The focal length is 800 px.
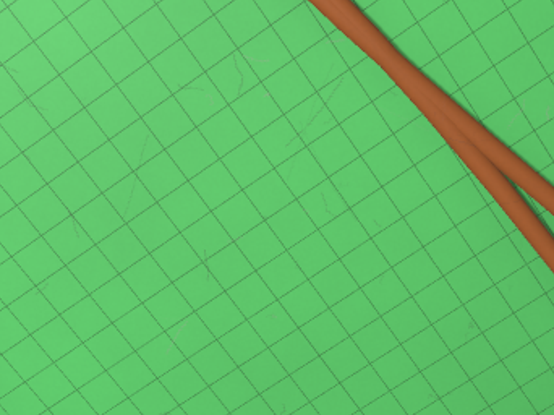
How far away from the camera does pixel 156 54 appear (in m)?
0.161

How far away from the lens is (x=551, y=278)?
0.572 ft

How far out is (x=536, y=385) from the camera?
18.1 centimetres

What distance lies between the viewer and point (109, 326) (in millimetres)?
177

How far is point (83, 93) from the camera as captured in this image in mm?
163

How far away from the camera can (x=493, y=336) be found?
7.01 inches
